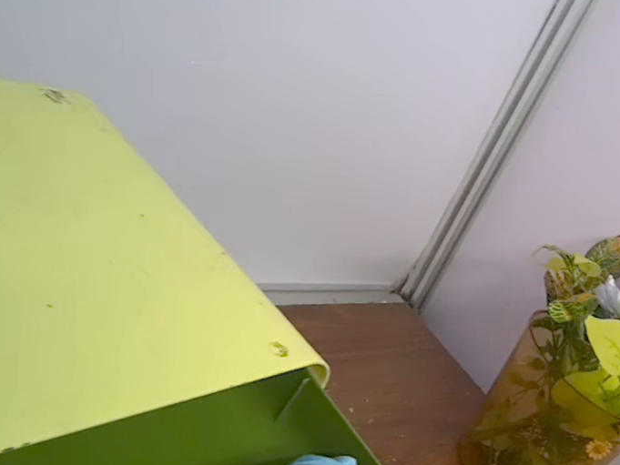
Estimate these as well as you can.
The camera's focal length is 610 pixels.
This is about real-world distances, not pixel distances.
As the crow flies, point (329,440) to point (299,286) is 48.0 cm.
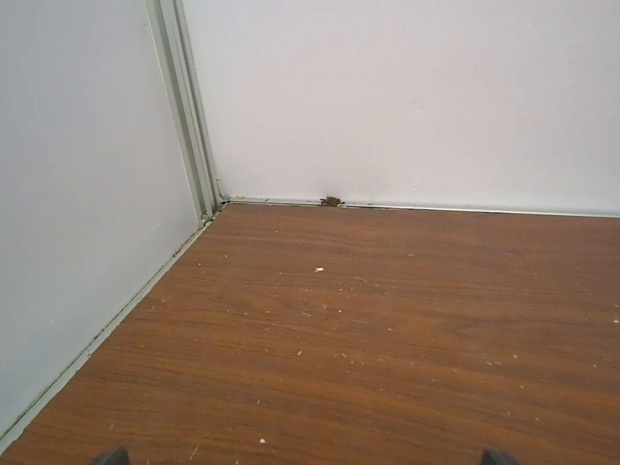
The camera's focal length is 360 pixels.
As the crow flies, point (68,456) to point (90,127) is 26.4 cm.
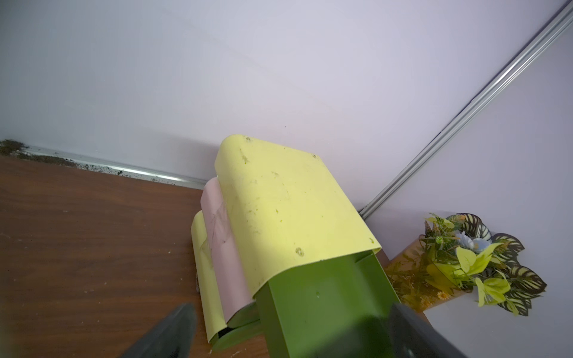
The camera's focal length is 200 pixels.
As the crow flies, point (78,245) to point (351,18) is 58.2 cm.
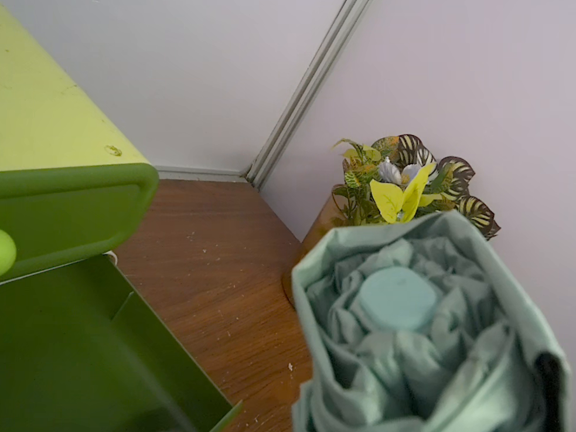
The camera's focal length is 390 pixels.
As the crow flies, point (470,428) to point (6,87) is 27.2 cm.
